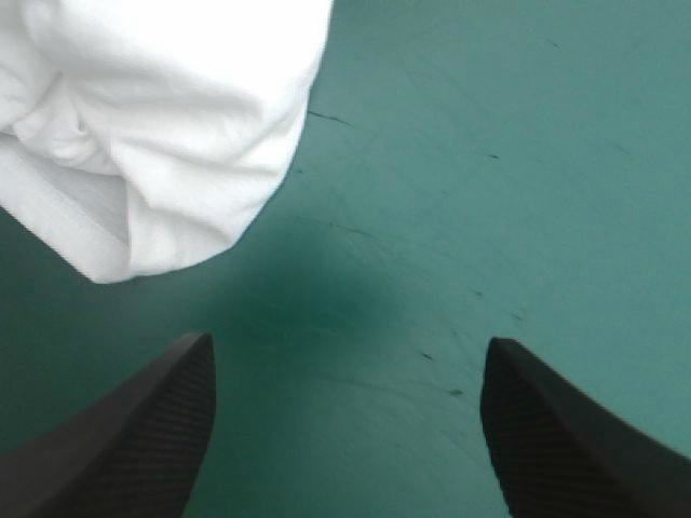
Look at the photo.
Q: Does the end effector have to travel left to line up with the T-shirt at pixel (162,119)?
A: yes
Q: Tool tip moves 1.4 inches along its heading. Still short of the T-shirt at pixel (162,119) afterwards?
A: yes
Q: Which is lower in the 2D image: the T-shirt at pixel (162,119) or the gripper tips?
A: the gripper tips
